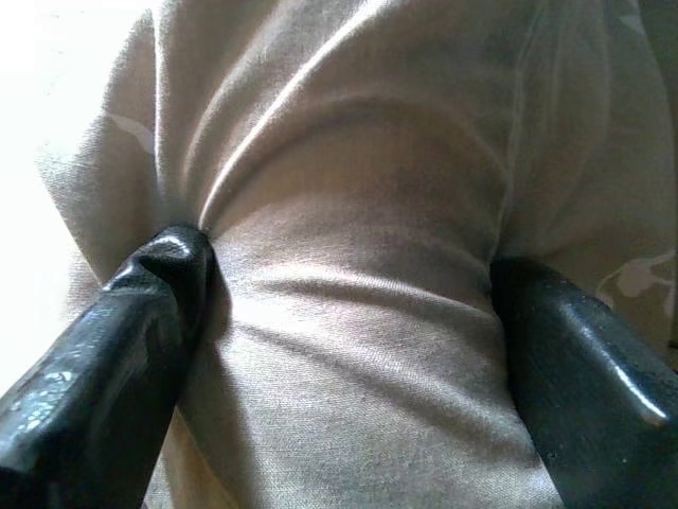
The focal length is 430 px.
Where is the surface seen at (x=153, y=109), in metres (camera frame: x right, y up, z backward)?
(-0.038, 0.030, -0.088)

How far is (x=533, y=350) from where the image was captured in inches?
2.98

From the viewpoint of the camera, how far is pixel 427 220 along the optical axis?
0.254 feet

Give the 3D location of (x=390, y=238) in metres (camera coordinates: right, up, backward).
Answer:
(0.010, 0.003, -0.076)

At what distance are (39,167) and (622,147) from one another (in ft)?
0.412

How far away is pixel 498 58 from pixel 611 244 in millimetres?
53

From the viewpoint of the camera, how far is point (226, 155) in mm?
83

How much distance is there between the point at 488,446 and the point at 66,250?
0.330 ft

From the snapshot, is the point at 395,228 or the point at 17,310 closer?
the point at 395,228

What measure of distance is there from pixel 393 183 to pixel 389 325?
2.5cm

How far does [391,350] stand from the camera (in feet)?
0.233

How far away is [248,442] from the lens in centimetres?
7.3

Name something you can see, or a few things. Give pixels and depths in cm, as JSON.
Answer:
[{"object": "pillow", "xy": [350, 349], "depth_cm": 7.2}]

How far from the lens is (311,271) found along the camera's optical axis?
0.254 feet

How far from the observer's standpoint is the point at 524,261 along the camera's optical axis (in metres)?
0.090

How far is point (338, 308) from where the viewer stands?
7.4 centimetres

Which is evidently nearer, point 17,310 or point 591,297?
point 591,297
